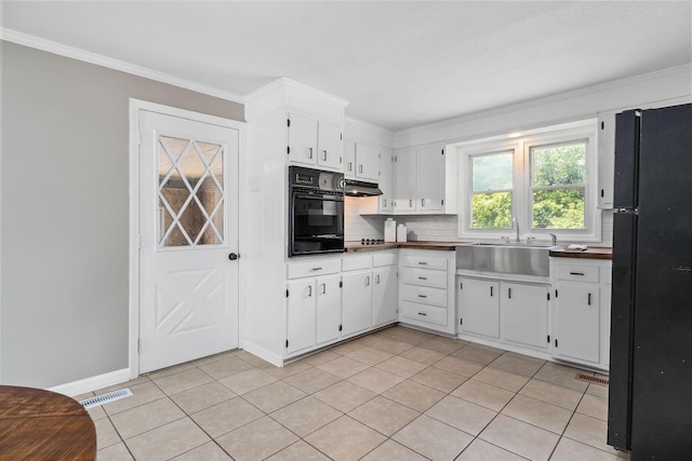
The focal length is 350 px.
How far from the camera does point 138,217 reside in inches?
113

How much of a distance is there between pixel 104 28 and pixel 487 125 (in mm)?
3595

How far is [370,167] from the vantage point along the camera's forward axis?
4473mm

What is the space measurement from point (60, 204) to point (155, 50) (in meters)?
1.29

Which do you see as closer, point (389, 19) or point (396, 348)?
point (389, 19)

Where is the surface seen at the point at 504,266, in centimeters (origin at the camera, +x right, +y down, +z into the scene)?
(157, 35, 351)

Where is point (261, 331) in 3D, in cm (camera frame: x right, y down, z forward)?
(-81, 97, 339)

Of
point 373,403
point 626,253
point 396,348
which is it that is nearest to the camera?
point 626,253

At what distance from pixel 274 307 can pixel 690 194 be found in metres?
2.91

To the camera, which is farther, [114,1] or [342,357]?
[342,357]

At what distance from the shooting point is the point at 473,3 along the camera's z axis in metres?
2.04

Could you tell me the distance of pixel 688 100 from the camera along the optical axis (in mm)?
2873

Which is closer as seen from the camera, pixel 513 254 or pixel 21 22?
pixel 21 22

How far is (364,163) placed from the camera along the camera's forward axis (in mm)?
4395

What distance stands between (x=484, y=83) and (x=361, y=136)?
1.62 meters

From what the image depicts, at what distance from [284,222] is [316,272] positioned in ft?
1.93

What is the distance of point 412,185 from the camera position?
468 centimetres

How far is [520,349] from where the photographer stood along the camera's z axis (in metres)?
3.45

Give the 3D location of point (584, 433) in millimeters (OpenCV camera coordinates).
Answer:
(1428, 1217, 2125)

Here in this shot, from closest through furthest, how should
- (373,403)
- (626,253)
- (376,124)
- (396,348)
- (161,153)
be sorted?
(626,253) → (373,403) → (161,153) → (396,348) → (376,124)

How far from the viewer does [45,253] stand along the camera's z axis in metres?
2.46

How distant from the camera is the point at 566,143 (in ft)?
12.5

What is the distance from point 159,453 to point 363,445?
1.11 meters
